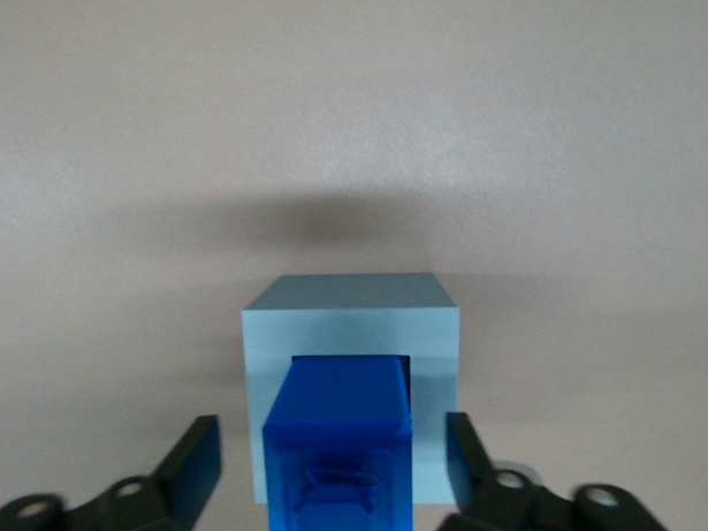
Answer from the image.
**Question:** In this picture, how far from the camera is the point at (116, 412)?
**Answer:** ~0.281 meters

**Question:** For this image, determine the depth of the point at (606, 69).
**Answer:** ~0.233 meters

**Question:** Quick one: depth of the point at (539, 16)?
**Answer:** ~0.231 meters

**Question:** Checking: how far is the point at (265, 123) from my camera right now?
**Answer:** ~0.247 meters

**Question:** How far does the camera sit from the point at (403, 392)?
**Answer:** ~0.155 meters

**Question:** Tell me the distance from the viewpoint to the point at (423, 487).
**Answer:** ~0.192 meters

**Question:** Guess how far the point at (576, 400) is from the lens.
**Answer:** ~0.265 meters

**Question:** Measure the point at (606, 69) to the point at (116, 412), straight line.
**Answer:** ~0.351 meters

